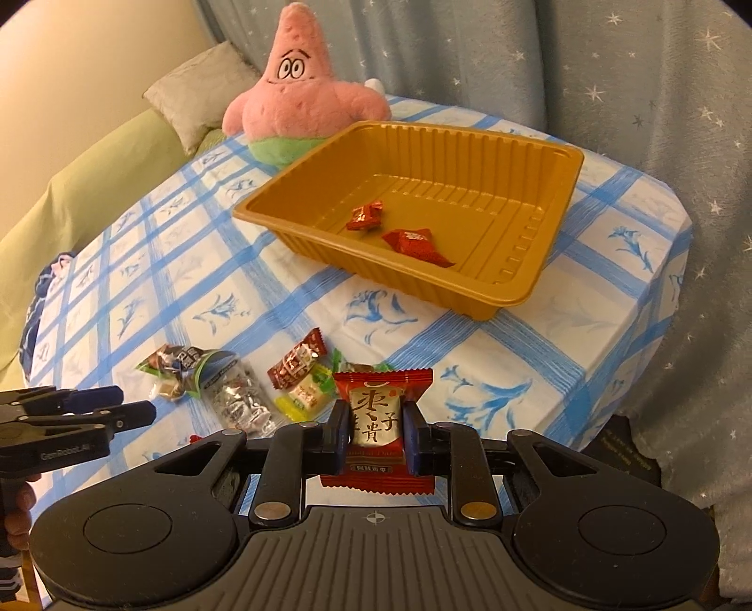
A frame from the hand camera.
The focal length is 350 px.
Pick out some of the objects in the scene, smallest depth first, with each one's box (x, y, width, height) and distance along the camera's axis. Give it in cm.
- clear plastic snack packet: [137, 345, 148, 92], 24.5 cm
- orange plastic tray: [234, 122, 350, 198], 33.1 cm
- pink starfish plush toy: [222, 2, 169, 165], 36.9 cm
- beige pillow: [143, 42, 117, 114], 101.5 cm

